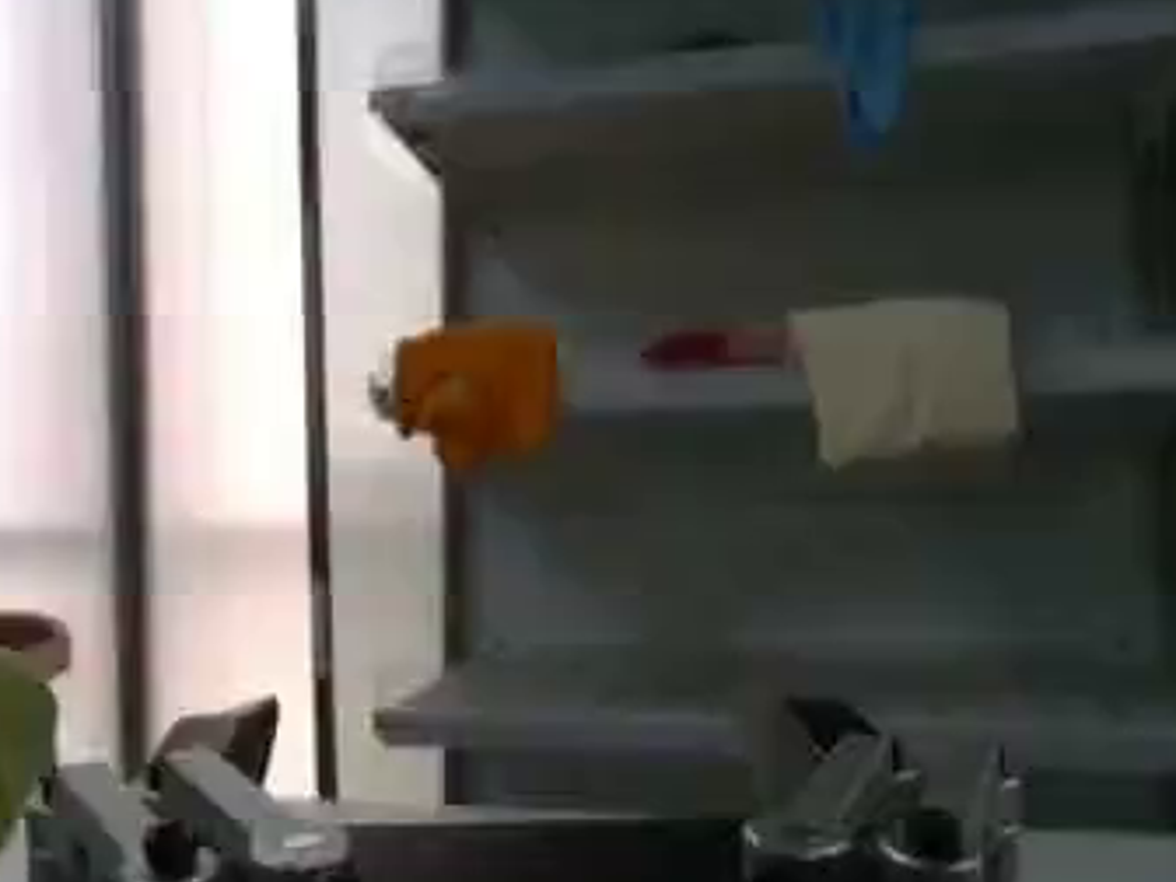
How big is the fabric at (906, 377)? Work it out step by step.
True span ≈ 19.4 cm
Edge pixels: (809, 391), (1013, 362)
Span in pixels = √((1013 − 809)² + (391 − 362)²) = 206 px
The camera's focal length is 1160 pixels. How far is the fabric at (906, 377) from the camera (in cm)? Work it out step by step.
Depth = focal length × true span ÷ span in pixels = 1160 × 19.4 ÷ 206 = 109.2 cm
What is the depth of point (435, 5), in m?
1.667
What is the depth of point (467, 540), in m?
1.657
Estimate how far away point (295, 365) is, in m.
1.984
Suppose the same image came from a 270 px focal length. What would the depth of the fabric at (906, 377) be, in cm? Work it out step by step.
Depth = focal length × true span ÷ span in pixels = 270 × 19.4 ÷ 206 = 25.4 cm
